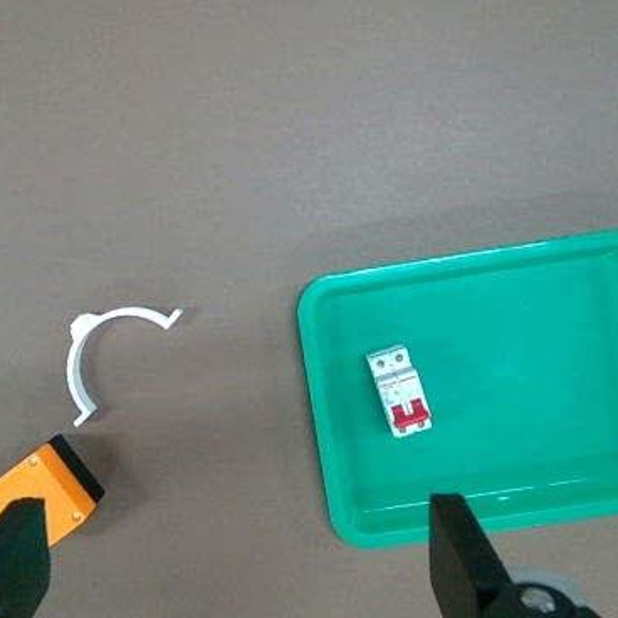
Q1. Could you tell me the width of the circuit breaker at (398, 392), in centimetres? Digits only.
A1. 3.9

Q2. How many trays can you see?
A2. You can see one tray.

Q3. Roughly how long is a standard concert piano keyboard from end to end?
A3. A full 88-key piano keyboard is about 1.2 metres long.

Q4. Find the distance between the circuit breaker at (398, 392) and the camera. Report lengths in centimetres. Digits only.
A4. 58.1

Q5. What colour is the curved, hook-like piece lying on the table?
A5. The curved piece is white.

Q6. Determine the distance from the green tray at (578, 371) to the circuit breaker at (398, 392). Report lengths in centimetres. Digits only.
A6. 18.8

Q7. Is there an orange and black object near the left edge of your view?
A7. Yes, there is.

